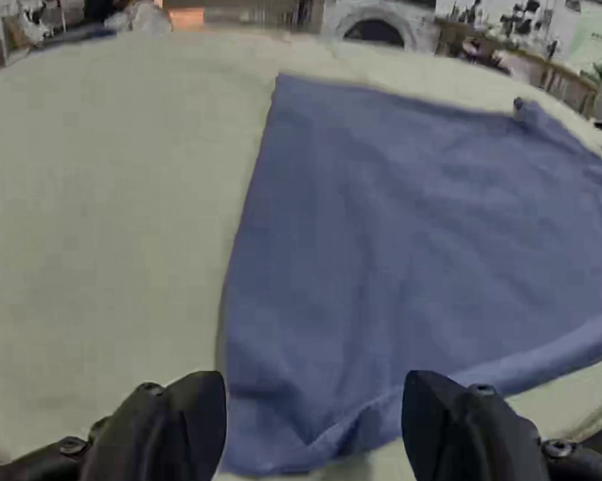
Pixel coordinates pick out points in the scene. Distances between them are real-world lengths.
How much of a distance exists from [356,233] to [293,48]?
0.603 m

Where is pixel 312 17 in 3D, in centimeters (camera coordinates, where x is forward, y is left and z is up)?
(135.3, -5.3, 114.7)

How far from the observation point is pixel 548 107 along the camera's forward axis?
0.751 m

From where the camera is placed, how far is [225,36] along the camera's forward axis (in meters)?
0.703

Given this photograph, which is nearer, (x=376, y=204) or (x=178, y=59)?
(x=376, y=204)

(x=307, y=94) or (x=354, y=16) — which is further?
(x=354, y=16)

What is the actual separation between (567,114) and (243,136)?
3.788 ft

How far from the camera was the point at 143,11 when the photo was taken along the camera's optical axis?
1.171 metres

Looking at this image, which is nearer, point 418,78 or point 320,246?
point 320,246

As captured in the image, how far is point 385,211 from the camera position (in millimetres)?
239

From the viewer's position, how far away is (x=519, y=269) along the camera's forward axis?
215 mm

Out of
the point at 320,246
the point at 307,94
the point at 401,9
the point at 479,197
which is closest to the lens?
the point at 320,246

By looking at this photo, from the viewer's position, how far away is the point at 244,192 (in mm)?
237

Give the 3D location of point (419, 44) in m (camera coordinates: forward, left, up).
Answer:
(1.403, -0.635, 1.063)

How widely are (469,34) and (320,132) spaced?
1730 mm

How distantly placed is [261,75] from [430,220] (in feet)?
1.162

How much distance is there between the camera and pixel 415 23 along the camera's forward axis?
1.315 metres

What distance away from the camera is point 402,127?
356mm

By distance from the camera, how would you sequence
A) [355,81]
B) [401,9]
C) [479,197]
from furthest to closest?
[401,9] → [355,81] → [479,197]

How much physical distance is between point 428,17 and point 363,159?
1601 millimetres

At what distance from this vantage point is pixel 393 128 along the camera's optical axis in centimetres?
34.7

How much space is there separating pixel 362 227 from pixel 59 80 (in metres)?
0.554

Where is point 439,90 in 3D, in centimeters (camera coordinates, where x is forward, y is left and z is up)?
(53.9, -27.5, 29.9)
